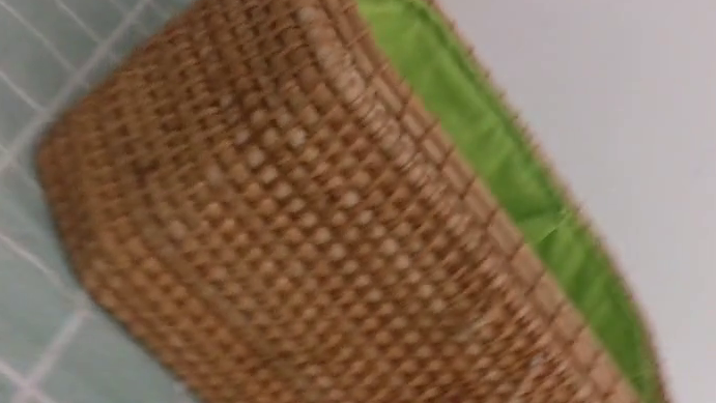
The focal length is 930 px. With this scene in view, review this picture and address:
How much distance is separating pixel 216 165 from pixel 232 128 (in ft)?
0.044

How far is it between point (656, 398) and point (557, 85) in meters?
0.377

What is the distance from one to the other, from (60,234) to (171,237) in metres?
0.048

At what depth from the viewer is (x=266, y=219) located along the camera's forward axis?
1.020 feet

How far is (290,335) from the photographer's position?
1.081ft

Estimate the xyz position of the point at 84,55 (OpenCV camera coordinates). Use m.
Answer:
(-0.120, -0.064, 0.438)

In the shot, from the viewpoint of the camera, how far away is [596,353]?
34.1 cm

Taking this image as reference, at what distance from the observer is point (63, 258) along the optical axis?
34.0 centimetres

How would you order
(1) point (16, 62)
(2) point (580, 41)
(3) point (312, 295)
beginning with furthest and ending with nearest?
(2) point (580, 41)
(1) point (16, 62)
(3) point (312, 295)

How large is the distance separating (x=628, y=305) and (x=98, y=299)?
0.858ft

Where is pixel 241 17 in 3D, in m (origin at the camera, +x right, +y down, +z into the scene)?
(-0.038, -0.062, 0.327)

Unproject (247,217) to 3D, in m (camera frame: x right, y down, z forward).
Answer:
(-0.036, 0.005, 0.312)

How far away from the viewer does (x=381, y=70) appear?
1.006 ft

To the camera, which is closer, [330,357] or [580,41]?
[330,357]

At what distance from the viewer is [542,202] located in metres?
0.463

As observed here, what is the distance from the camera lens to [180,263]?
0.322 meters

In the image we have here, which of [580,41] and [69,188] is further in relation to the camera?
[580,41]

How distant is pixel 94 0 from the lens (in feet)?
1.569

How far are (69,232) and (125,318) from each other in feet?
0.122

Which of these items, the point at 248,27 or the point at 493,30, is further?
the point at 493,30

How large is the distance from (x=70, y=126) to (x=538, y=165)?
216 millimetres

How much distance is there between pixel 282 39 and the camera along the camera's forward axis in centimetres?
31.4

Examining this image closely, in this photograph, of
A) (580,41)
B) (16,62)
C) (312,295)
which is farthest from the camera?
(580,41)
